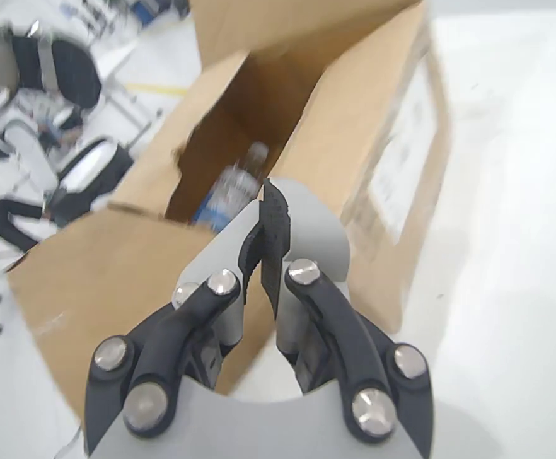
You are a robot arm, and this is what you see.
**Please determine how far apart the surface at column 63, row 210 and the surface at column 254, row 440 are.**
It's about 2.284 metres.

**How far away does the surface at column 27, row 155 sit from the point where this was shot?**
The depth is 1.754 metres.

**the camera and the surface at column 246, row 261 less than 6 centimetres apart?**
No

